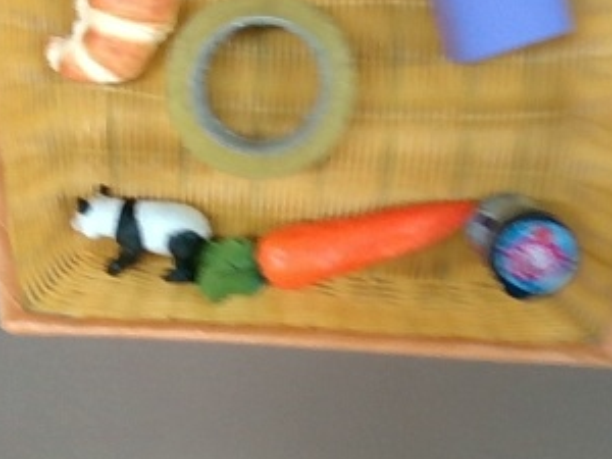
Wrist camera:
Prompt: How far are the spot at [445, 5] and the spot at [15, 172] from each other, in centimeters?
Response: ~28 centimeters.

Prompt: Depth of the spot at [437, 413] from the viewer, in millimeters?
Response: ~575 millimeters.

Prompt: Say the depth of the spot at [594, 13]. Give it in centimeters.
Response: ~49 centimeters.

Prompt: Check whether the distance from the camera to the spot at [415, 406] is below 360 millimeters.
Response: Nope.

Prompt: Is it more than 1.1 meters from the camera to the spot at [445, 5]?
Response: Nope.

